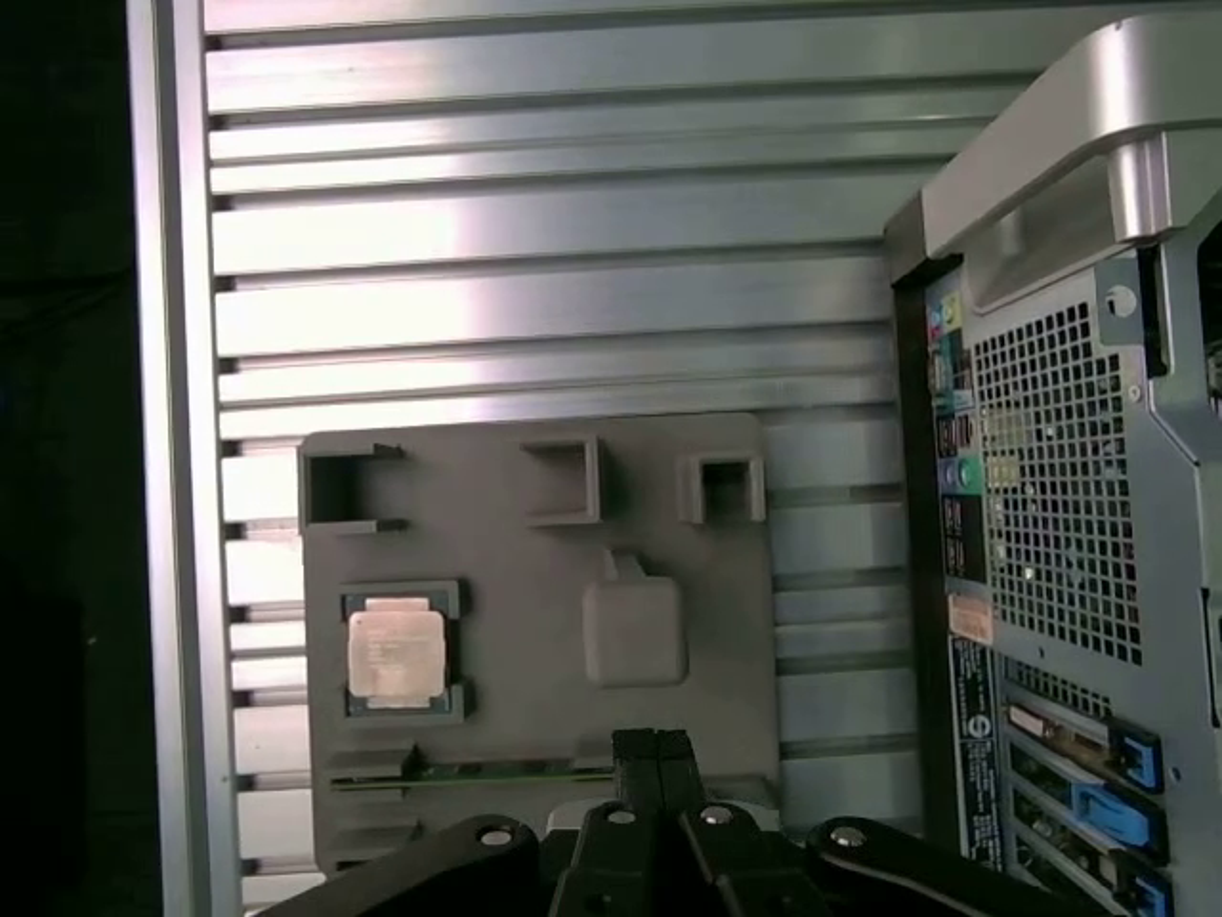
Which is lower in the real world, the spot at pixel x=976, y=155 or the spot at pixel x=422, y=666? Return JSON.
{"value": "spot at pixel x=422, y=666"}
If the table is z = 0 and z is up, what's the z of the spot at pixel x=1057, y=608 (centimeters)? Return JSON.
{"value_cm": 10.2}
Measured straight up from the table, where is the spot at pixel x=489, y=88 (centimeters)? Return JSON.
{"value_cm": 0.0}
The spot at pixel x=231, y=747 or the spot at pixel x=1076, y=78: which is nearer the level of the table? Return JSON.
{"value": "spot at pixel x=231, y=747"}
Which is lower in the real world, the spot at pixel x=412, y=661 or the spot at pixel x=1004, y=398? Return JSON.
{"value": "spot at pixel x=412, y=661"}
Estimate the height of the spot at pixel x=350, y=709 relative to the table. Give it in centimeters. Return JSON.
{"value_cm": 1.7}
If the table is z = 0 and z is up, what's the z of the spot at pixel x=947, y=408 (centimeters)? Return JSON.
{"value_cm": 3.0}
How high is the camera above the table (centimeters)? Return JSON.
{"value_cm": 36.2}
